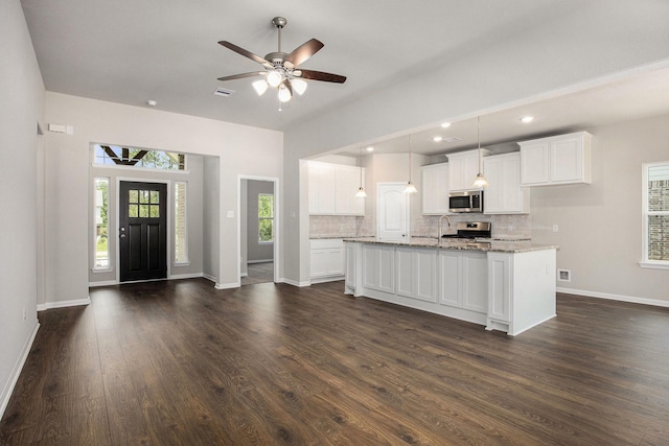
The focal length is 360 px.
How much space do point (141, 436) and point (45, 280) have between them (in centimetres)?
414

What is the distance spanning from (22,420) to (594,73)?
473 cm

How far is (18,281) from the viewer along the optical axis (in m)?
2.98

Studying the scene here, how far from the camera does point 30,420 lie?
2209mm

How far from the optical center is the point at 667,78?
12.6ft

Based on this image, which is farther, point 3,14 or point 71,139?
point 71,139

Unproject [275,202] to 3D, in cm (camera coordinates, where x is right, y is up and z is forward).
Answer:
(-116, 41, 711)

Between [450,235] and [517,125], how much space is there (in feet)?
9.03

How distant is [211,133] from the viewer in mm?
6297

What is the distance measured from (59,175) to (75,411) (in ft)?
13.0

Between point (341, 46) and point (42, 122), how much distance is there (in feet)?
13.2

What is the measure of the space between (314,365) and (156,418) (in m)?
1.24

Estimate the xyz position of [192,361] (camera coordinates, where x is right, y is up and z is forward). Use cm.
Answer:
(-122, -119, 311)

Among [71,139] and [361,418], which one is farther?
[71,139]

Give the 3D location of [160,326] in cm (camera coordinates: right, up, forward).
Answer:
(-200, -119, 415)

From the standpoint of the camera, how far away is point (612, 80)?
2908 millimetres

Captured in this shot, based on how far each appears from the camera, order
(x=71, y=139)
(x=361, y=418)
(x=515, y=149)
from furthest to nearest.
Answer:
(x=515, y=149), (x=71, y=139), (x=361, y=418)

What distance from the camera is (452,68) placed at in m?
3.94

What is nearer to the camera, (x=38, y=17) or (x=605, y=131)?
(x=38, y=17)

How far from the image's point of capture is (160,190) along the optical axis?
24.2 ft

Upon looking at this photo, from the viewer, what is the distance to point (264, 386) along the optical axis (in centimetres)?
264

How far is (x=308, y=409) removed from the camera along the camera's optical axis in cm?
233

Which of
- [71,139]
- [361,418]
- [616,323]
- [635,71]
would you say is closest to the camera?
[361,418]
